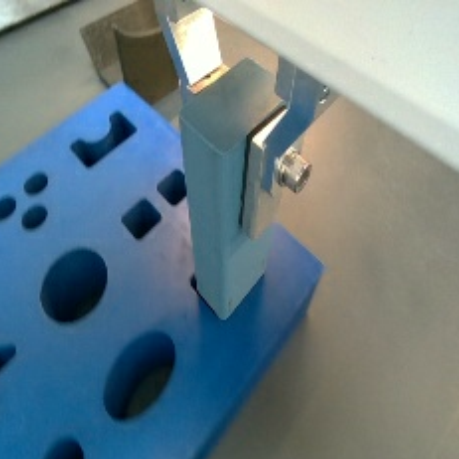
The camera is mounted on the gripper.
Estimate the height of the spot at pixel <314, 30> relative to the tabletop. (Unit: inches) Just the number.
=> 7.4
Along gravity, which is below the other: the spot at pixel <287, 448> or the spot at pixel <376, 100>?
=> spot at pixel <287, 448>
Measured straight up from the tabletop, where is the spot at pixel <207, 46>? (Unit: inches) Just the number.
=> 5.9
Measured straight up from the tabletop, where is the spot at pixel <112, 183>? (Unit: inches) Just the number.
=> 2.0
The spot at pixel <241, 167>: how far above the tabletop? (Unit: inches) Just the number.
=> 5.2
